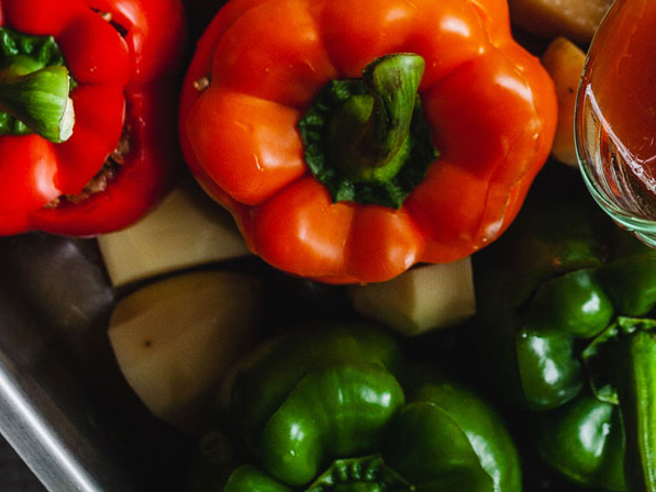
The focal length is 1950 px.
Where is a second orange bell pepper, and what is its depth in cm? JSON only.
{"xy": [366, 108], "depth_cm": 44.4}
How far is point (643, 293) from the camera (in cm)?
47.3
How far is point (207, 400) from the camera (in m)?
0.50
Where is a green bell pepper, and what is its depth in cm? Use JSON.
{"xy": [606, 357], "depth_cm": 47.8}
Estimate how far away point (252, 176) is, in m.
0.45
